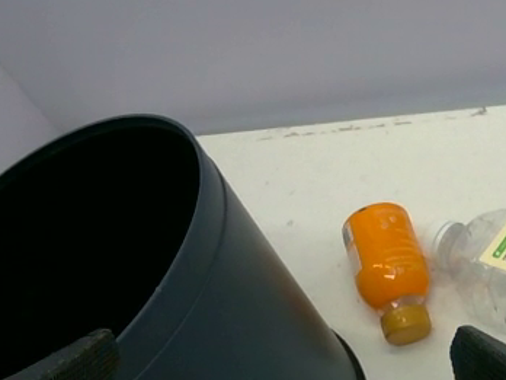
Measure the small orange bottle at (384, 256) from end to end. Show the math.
True span ≈ 12.3 cm
Endpoints: (368, 206), (413, 341)
Span in the image = √((413 − 368)² + (341 − 206)²) = 142 px
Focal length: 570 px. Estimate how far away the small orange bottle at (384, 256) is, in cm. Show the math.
Depth = focal length × true span ÷ span in the image = 570 × 12.3 ÷ 142 = 49.4 cm
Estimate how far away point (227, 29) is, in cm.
68.8
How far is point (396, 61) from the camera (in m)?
0.65
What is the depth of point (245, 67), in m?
0.73
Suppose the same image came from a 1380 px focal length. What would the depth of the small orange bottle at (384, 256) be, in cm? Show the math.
Depth = focal length × true span ÷ span in the image = 1380 × 12.3 ÷ 142 = 119.5 cm
